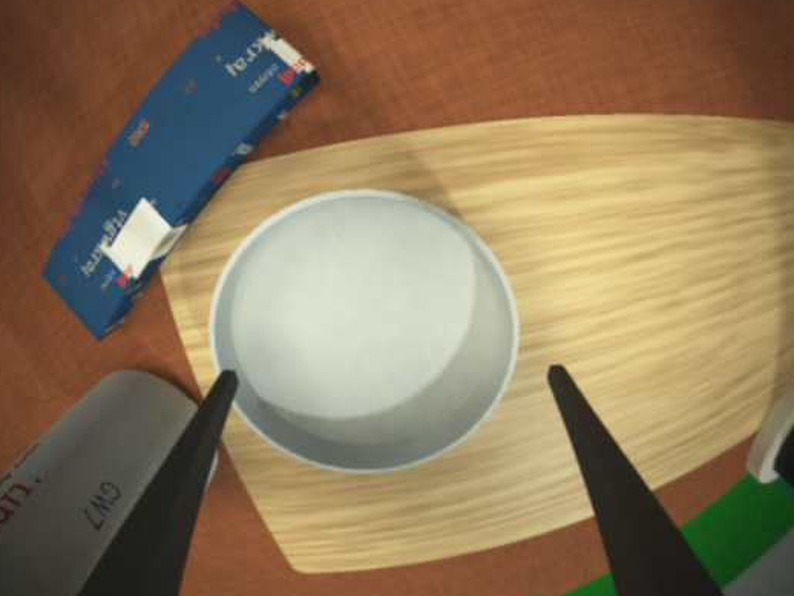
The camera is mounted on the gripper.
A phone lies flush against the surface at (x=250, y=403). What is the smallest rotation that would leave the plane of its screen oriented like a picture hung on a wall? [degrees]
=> 5 degrees
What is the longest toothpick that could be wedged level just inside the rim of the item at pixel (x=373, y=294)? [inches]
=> 4 inches
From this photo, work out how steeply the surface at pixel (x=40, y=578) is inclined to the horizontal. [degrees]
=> 90 degrees
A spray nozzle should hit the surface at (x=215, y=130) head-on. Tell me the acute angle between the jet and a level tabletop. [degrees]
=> 90 degrees
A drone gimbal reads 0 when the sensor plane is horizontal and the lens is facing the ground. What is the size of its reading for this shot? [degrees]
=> 18 degrees
